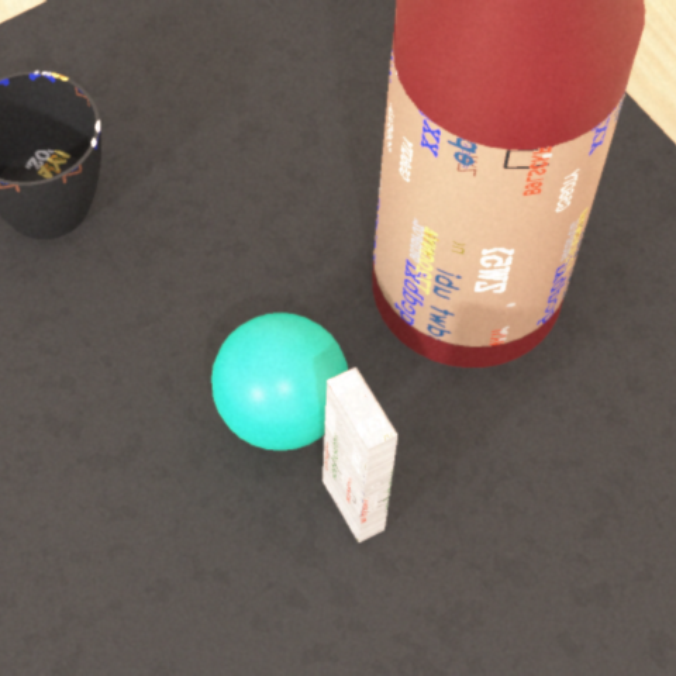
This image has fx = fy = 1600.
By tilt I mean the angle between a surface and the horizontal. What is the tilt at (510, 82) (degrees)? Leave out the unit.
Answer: 65
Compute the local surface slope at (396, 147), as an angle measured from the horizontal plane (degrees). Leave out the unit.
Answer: 90
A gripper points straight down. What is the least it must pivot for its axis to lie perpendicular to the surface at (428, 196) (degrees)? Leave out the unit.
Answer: 90
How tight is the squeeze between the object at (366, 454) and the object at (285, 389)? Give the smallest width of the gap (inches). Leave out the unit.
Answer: 0.3
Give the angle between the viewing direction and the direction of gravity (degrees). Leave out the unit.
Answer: 29
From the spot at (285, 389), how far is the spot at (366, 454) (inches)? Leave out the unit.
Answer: 1.9
